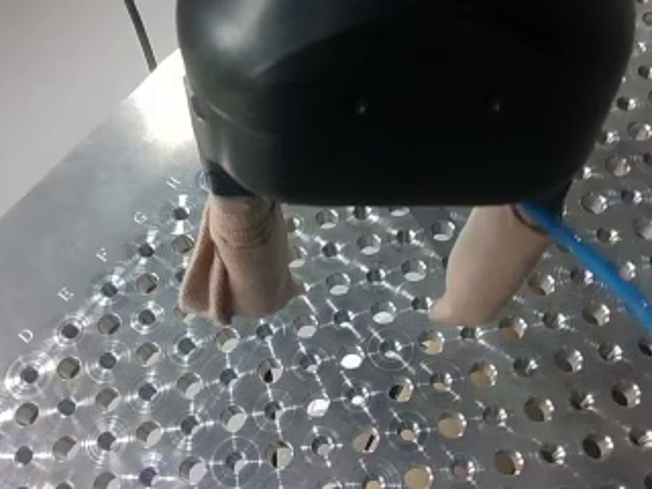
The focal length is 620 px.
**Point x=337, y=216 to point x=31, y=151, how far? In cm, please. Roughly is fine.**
roughly 110 centimeters

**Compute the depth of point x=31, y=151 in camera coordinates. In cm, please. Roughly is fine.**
roughly 117 centimeters

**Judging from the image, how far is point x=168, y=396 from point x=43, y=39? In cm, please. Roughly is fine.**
roughly 130 centimeters

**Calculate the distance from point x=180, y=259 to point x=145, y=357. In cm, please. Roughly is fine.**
roughly 4 centimeters

